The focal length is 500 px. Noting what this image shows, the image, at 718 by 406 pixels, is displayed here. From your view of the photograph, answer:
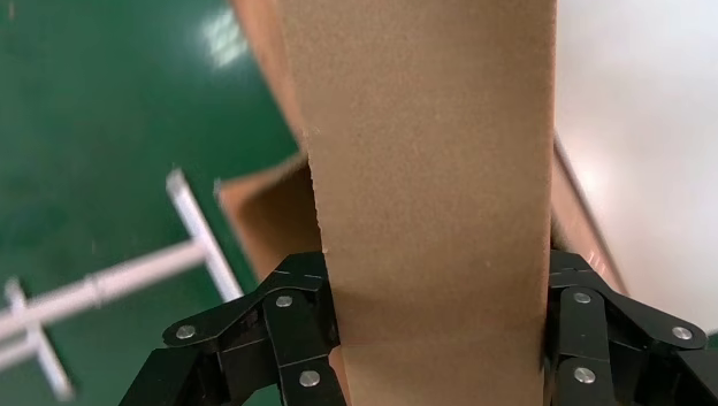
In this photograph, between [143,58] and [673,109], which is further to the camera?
[143,58]

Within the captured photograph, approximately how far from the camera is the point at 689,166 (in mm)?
509

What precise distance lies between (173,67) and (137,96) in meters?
0.090

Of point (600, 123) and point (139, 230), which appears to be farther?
point (139, 230)

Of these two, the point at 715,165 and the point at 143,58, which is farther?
the point at 143,58

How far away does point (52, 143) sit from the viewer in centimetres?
94.7

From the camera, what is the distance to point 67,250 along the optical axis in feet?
3.342

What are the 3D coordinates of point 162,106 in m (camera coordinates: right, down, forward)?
(-0.318, -0.157, 0.850)

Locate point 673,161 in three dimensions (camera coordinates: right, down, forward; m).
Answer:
(0.339, -0.045, 0.514)

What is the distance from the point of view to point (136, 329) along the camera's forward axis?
105.5 cm

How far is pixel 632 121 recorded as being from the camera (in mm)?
519

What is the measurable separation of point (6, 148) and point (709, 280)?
1.161 m

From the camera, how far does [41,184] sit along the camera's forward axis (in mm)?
983

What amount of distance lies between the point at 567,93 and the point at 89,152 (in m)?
0.809

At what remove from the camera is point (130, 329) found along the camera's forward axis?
1058mm

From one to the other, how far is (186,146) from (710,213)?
0.759 m

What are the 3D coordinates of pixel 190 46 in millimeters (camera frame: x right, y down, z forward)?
(-257, -240, 800)

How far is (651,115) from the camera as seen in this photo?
51.1cm

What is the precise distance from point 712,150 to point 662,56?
0.112m

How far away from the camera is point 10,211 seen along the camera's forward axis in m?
1.028

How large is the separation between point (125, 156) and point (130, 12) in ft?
0.787
